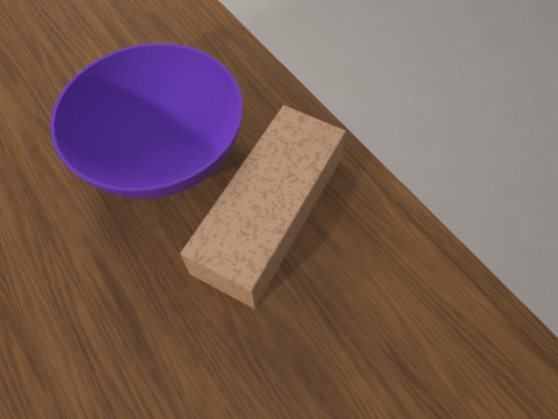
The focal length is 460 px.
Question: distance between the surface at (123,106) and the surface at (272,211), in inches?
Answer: 8.2 in.

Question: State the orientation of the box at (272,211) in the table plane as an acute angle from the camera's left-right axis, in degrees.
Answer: 62°.

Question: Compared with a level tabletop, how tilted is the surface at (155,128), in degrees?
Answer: 0°.

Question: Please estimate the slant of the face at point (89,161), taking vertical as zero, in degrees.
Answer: 36°.

